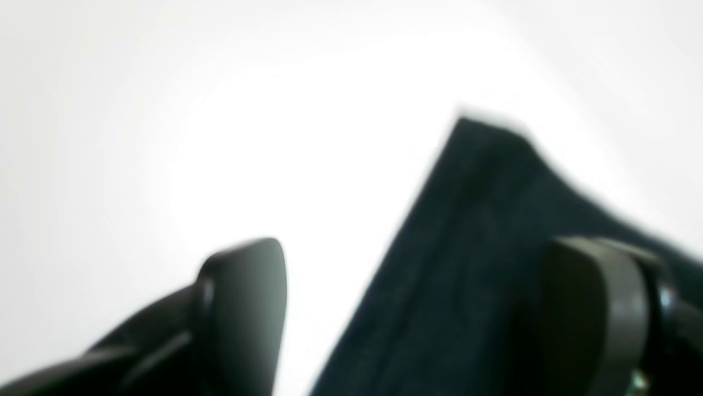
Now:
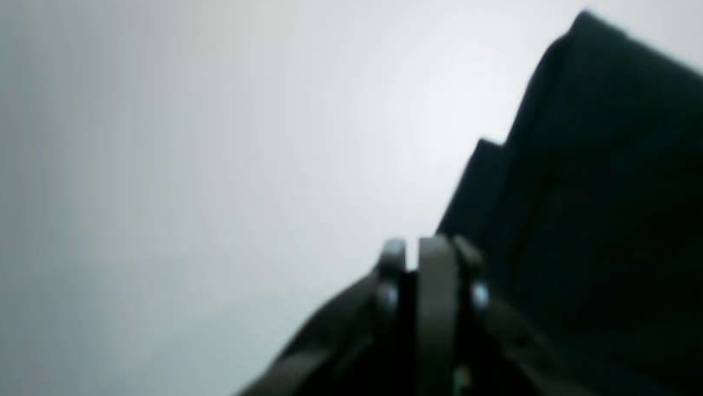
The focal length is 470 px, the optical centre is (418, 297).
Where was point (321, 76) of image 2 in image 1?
out of view
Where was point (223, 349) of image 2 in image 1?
out of view
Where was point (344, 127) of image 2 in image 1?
out of view
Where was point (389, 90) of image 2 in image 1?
out of view
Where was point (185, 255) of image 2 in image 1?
out of view
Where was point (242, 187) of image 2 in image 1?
out of view
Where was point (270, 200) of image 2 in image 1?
out of view
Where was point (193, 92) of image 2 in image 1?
out of view
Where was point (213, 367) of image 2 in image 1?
out of view
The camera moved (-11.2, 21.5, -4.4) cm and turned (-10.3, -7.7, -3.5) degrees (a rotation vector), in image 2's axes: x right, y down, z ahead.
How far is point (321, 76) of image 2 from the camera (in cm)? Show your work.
Same point in image 1: out of view, so can't triangulate
Depth ~ 16.8 cm
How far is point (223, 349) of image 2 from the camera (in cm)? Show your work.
Same point in image 1: out of view, so can't triangulate
Depth ~ 15.9 cm
